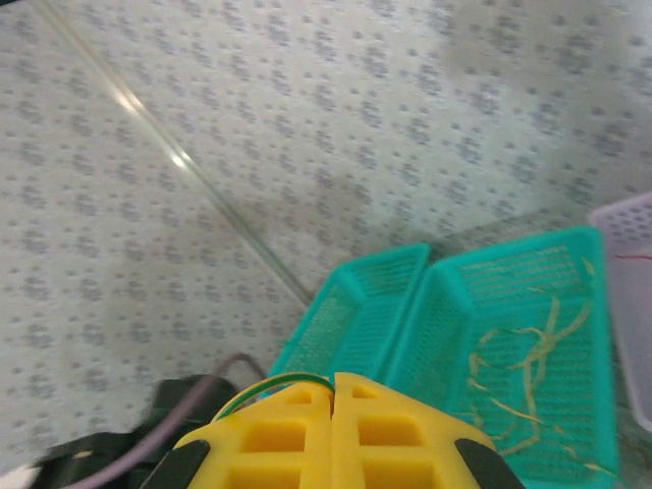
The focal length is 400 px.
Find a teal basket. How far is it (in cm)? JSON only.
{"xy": [501, 287], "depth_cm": 63.1}
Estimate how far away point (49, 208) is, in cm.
76.0
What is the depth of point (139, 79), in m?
0.86
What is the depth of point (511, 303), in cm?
63.0
